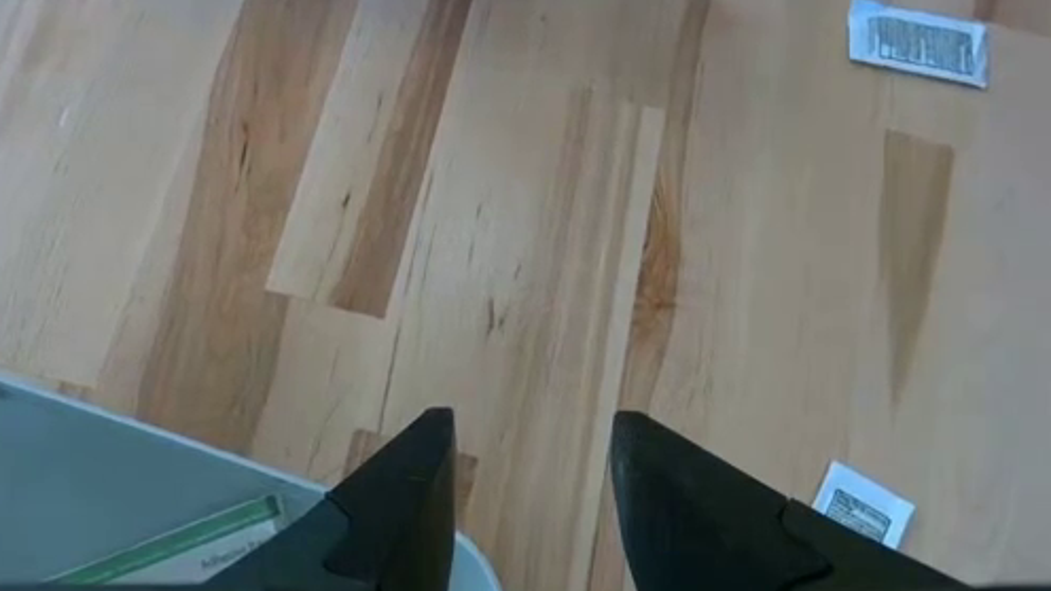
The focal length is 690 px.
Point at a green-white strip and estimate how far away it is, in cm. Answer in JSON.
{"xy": [257, 511], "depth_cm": 22.1}
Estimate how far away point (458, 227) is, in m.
0.258
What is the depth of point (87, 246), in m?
0.242
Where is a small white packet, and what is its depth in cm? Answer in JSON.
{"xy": [903, 39], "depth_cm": 30.1}
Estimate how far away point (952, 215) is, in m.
0.281
